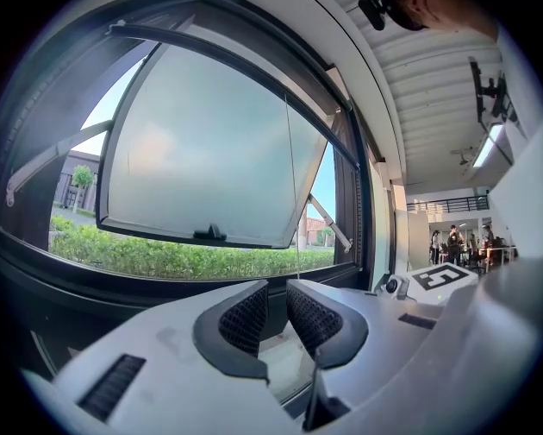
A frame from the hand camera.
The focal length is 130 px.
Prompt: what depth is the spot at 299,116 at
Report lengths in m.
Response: 0.503 m

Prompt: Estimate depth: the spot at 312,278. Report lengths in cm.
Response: 22.9 cm

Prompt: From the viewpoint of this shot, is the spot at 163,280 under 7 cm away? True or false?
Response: false

